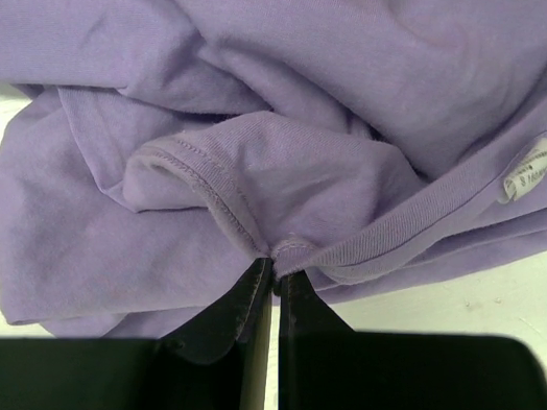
Estimate the distance from the camera to pixel x=466, y=234. Use centimeters. Digits only.
=> 19.1
If I'm looking through this camera, how far away is pixel x=166, y=304? Use centimeters. Digits only.
=> 17.5
Report the depth value at pixel x=453, y=20. Use centimeters. Digits only.
=> 16.5
